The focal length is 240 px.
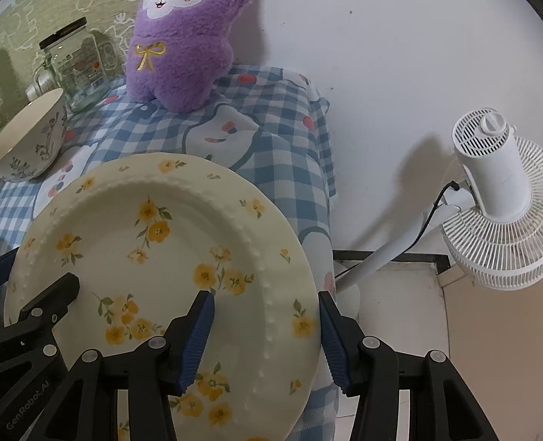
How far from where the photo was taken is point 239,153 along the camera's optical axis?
0.178m

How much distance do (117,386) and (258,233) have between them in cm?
9.5

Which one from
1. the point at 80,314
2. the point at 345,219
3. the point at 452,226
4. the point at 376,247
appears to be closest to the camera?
the point at 80,314

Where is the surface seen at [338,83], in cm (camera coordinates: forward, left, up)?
(30.8, -10.4, 21.1)

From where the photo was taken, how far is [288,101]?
23.3 cm

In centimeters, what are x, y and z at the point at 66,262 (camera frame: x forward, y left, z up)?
(11.2, 13.7, -2.5)

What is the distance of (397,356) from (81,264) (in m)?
0.179

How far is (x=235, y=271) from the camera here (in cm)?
11.9

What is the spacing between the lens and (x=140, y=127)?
20.2cm

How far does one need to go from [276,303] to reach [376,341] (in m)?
0.047

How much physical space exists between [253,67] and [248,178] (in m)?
0.204

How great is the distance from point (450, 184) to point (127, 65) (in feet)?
1.452

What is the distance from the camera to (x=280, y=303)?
4.03 inches

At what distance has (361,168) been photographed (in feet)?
1.538

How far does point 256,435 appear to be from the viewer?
0.071 meters

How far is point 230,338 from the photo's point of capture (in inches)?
4.20

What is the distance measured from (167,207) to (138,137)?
117 millimetres

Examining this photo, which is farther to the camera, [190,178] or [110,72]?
[110,72]

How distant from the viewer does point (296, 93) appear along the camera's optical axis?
0.247m

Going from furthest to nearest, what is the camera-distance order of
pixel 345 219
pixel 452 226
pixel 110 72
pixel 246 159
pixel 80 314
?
pixel 345 219 → pixel 452 226 → pixel 110 72 → pixel 246 159 → pixel 80 314

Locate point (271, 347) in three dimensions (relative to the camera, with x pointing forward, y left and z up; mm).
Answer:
(93, 0, -55)

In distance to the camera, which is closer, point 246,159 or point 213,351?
point 213,351
